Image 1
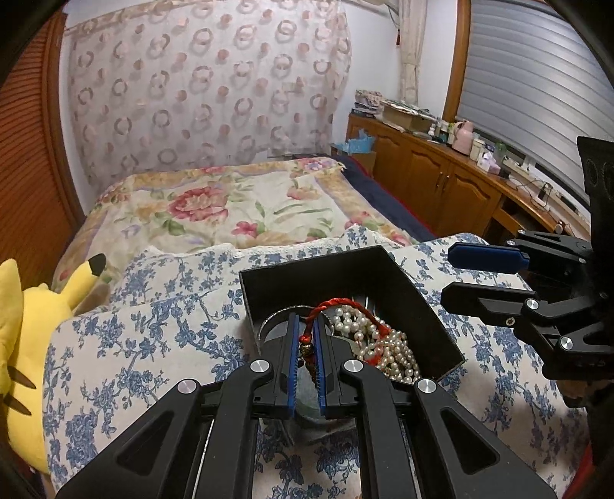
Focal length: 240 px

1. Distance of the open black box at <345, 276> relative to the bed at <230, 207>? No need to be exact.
76 centimetres.
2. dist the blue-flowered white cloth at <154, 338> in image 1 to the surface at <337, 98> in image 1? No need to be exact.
216 centimetres.
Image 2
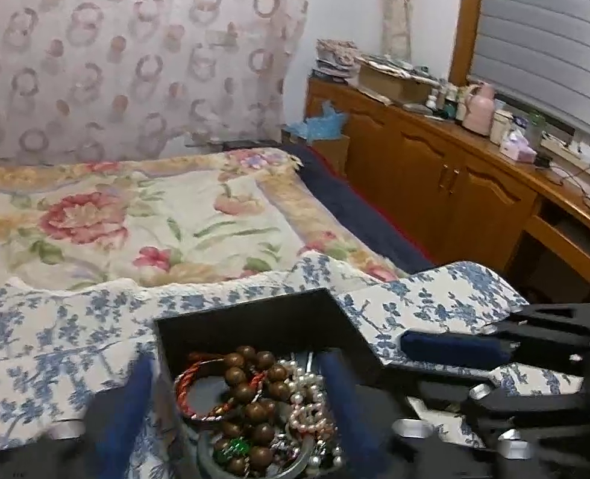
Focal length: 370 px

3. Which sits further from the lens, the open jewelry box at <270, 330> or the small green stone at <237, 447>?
The open jewelry box.
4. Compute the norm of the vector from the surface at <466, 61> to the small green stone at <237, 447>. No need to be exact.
209 centimetres.
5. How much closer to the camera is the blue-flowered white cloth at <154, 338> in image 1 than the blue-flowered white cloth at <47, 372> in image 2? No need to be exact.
4 centimetres.
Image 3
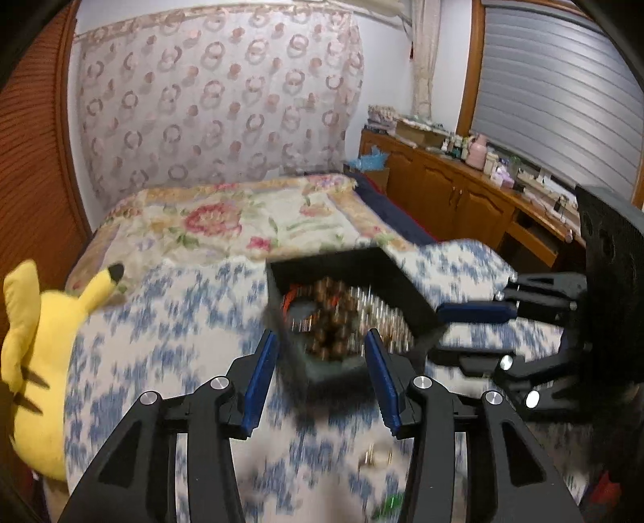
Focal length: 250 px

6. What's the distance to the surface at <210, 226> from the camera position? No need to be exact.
89 centimetres.
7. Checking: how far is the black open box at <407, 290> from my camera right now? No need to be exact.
24 centimetres.
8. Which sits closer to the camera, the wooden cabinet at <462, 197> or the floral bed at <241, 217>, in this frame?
The floral bed.
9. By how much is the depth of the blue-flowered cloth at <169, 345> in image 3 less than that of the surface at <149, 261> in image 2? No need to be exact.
57 centimetres.
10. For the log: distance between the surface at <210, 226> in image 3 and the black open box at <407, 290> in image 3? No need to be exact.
86 centimetres.
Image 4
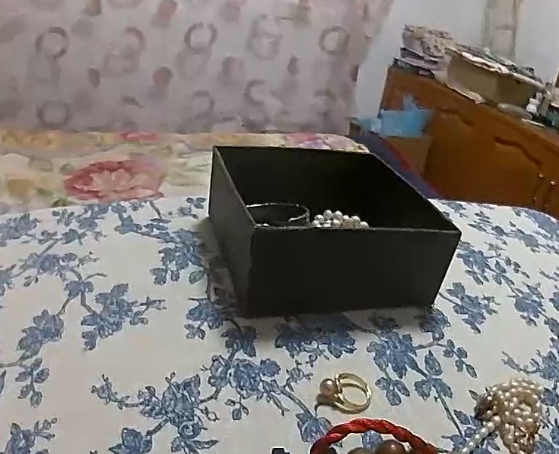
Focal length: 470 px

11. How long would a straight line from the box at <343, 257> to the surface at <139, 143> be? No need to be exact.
119 centimetres.
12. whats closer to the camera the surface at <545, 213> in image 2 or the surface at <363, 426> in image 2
The surface at <363, 426> in image 2.
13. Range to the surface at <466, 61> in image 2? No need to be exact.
169 centimetres.
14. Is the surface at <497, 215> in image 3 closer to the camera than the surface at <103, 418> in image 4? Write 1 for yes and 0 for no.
0
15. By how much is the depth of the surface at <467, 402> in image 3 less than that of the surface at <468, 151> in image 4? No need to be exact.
173 centimetres.
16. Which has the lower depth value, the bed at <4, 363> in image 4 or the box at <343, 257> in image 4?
The bed.
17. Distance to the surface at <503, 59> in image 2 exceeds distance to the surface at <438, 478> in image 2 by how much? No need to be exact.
145 centimetres.
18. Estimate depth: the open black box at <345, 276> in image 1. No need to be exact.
21 centimetres.
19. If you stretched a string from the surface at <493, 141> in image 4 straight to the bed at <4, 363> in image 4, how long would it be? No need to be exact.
181 centimetres.
